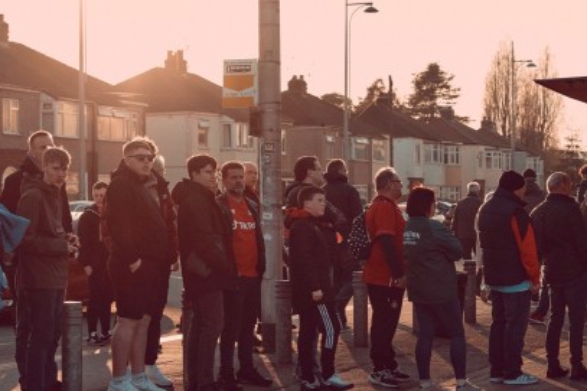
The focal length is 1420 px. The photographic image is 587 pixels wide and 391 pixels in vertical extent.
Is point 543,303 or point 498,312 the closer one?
point 498,312

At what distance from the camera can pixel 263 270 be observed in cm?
1240

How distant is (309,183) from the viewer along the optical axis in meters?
14.3

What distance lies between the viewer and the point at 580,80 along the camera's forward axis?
1702cm

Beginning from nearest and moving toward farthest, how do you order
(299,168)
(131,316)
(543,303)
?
(131,316), (299,168), (543,303)

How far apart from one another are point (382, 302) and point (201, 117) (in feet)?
221

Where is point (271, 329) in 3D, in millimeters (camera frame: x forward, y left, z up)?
(14639, 223, -1386)

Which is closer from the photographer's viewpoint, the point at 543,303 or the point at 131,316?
the point at 131,316

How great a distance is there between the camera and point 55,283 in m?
10.1

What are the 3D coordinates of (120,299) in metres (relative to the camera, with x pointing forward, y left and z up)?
(10.78, 1.32, -0.79)

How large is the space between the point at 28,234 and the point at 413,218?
132 inches

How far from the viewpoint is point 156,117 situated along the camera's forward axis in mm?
79361

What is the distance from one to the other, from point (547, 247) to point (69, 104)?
55.9 m

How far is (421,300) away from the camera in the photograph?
461 inches

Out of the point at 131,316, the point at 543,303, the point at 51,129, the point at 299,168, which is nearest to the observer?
the point at 131,316

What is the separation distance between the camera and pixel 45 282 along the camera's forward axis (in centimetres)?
1002

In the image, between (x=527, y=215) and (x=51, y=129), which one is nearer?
(x=527, y=215)

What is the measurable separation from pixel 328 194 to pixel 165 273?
17.4 feet

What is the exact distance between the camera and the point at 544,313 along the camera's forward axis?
1816cm

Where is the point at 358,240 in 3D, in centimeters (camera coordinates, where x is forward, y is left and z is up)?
(1276, -58, -40)

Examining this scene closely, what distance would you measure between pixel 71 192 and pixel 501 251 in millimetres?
55068

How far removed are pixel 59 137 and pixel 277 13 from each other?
52.1 m

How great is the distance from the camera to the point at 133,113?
240ft
